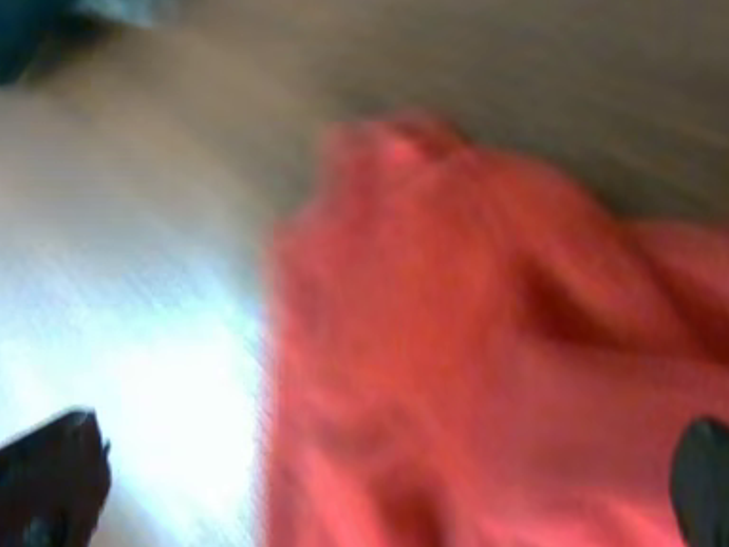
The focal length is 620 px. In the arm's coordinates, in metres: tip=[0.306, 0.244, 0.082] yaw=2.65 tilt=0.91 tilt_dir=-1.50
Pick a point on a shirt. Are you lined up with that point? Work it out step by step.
Shirt: pixel (549, 316)
Spot straight below the gripper: (543, 434)
Offset right in the image: about 0.001 m
Offset up in the image: about 0.029 m
Image right, in the arm's axes = (cos(yaw), sin(yaw)) = (cos(2.65), sin(2.65)) = (-0.882, 0.472)
Image up, in the arm's axes = (-sin(yaw), cos(yaw)) = (-0.472, -0.882)
Move = offset right * image right + offset up * image up = 0.001 * (-0.882, 0.472) + 0.029 * (-0.472, -0.882) = (-0.015, -0.025) m
Goal = tip + move = (0.306, 0.244) + (-0.015, -0.025) = (0.291, 0.219) m
Distance to move = sqrt((-0.015)^2 + (-0.025)^2) = 0.029 m
Lined up (within 0.02 m)? 0.029 >= 0.02, so no
